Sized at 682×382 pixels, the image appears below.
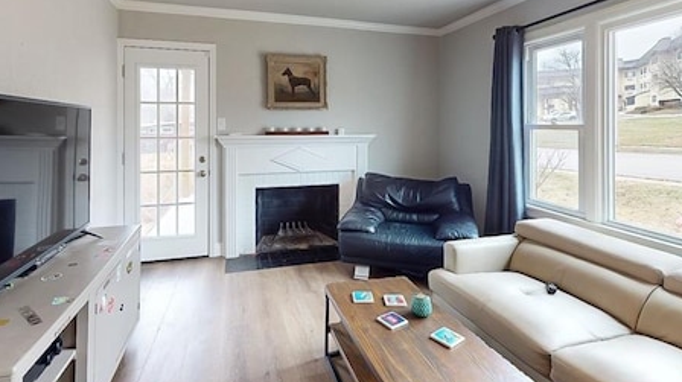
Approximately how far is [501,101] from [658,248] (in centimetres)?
157

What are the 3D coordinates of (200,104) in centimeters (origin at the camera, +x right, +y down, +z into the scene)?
(-140, -87, 377)

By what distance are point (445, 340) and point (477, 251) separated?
3.52 feet

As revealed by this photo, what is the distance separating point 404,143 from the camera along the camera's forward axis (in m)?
4.59

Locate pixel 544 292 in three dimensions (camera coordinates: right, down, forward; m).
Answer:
(1.14, 0.56, 2.25)

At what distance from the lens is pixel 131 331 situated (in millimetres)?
2202

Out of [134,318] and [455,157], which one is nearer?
[134,318]

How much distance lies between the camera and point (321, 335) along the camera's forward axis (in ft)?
8.18

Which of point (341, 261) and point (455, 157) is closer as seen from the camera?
point (341, 261)

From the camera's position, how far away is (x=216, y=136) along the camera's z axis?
3.82 metres

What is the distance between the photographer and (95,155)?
117 inches

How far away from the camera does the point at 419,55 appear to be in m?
4.50

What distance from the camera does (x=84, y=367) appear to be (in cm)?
153

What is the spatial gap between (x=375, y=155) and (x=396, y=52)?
123cm

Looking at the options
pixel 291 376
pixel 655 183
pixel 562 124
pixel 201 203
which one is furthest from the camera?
pixel 201 203

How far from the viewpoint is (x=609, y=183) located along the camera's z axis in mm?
2784

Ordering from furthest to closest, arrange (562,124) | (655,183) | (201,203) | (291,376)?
(201,203), (562,124), (655,183), (291,376)

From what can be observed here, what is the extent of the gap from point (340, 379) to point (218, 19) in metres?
3.38

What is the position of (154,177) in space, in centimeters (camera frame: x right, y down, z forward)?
(-181, -14, 373)

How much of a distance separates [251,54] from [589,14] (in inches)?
116

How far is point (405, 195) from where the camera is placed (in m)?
3.90

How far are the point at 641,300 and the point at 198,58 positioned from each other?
12.5 feet
